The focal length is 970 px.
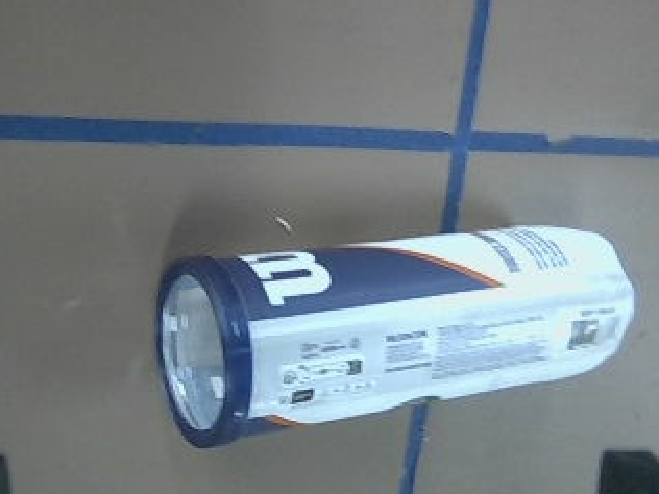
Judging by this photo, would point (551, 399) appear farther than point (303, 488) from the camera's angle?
Yes

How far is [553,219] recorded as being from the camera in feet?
1.720

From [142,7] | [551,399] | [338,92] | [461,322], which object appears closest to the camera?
[142,7]

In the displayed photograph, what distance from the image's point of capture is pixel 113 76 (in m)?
0.387

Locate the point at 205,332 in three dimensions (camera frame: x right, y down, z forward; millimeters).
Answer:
(-52, 36, 402)

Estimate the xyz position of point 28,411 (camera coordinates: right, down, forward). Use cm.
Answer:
(-12.7, 7.0, 39.8)

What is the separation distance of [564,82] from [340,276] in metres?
0.191

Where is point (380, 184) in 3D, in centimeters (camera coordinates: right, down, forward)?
(2.4, -3.0, 46.4)

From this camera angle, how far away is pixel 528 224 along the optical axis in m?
0.517

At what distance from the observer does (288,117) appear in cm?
43.2

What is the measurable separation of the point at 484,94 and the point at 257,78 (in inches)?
4.91

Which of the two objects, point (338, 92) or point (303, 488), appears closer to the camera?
point (338, 92)

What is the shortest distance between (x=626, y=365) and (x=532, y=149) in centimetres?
15.0

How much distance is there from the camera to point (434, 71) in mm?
467

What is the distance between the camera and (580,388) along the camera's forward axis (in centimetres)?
55.8

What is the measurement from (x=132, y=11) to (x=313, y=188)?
0.383 ft

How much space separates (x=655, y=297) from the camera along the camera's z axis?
574 millimetres

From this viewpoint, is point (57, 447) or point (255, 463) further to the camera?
point (255, 463)

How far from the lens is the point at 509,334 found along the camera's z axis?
43.0cm

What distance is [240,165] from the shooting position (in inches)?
16.73

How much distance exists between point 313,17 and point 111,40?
0.308 ft

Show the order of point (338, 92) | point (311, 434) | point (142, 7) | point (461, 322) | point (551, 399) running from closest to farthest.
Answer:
point (142, 7) < point (461, 322) < point (338, 92) < point (311, 434) < point (551, 399)

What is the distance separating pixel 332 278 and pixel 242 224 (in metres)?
0.064
